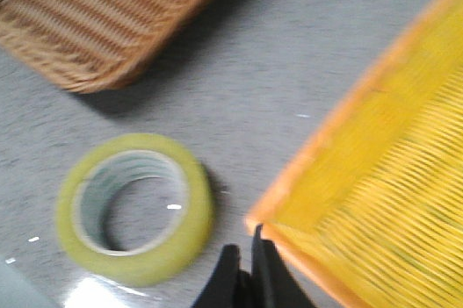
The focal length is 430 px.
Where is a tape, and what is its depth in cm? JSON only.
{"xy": [132, 157], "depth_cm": 33.9}
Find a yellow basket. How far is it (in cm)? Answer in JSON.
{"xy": [397, 208], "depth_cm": 33.9}
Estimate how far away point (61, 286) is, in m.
0.341
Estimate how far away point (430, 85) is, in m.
0.369
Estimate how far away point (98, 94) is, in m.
0.412
